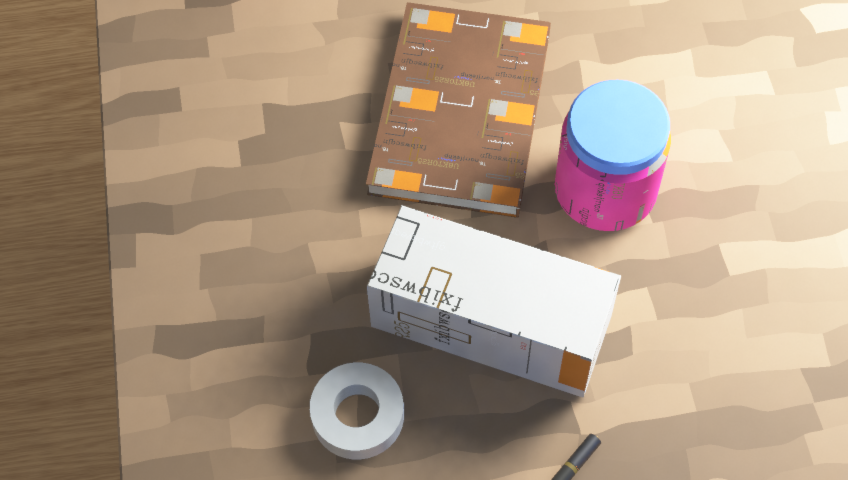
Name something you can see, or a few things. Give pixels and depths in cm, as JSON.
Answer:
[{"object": "battery", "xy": [578, 458], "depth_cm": 101.8}]

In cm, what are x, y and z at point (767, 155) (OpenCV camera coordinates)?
(26.5, -6.5, 113.9)

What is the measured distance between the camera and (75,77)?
231.7 cm

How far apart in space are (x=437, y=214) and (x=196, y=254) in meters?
0.184

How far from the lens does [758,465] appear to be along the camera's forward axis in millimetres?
1025

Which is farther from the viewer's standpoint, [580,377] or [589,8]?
[589,8]

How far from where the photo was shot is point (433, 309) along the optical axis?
1.009 metres

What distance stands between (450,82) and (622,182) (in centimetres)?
18.4

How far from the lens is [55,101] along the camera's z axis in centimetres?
229.7

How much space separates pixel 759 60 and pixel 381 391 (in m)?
0.415

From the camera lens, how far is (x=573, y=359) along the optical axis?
39.27 inches

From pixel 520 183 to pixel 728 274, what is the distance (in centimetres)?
16.8

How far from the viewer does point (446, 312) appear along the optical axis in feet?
3.300

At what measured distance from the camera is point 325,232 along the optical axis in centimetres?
111.3

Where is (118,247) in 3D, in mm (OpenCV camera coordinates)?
(-230, 6, 1110)

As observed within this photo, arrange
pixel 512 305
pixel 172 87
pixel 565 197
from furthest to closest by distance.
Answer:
pixel 172 87
pixel 565 197
pixel 512 305

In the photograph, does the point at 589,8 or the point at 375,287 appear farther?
the point at 589,8

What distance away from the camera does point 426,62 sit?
116.2 centimetres
